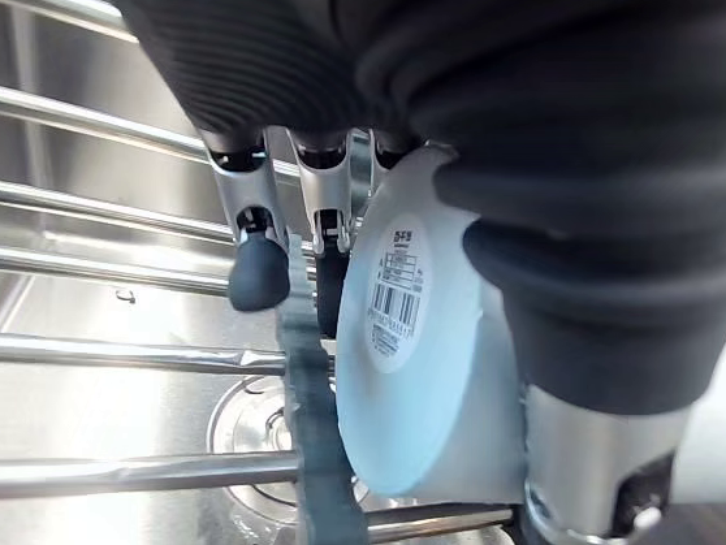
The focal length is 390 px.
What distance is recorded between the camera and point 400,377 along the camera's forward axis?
0.278 ft

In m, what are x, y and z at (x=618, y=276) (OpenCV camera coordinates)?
(0.033, 0.000, 0.048)

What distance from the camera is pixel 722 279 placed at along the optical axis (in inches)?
1.85

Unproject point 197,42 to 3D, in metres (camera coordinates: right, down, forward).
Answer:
(-0.027, -0.038, 0.068)

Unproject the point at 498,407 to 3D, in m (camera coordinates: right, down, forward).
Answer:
(0.025, 0.024, 0.069)

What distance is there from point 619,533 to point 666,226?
0.186 feet

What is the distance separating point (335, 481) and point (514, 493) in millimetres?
48

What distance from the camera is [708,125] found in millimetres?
41

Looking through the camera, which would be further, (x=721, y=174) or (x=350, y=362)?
(x=350, y=362)

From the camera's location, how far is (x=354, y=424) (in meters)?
0.100

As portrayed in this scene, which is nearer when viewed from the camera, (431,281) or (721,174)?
(721,174)

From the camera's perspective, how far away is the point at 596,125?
4.3 centimetres

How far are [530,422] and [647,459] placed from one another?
0.018m

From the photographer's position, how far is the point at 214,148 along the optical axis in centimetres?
11.1

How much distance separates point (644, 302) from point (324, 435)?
3.64 inches

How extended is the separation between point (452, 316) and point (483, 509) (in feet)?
0.445

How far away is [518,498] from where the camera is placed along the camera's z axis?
0.251ft

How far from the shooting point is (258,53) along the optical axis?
68 millimetres

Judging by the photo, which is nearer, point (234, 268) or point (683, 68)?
point (683, 68)

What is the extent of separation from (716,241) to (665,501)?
50 mm

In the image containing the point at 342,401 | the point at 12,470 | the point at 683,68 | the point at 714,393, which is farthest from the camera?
the point at 12,470

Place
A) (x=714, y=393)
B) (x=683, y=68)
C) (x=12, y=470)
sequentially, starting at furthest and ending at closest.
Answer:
(x=12, y=470) > (x=714, y=393) > (x=683, y=68)

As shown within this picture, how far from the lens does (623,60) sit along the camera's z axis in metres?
0.039
